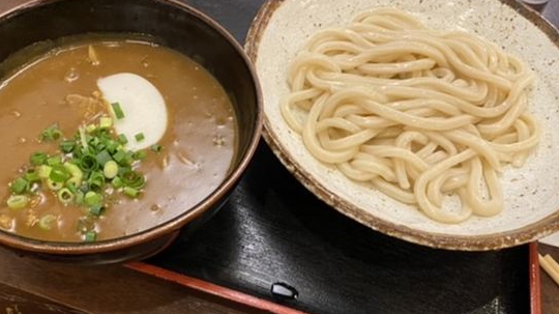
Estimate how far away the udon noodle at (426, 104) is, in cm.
40.4
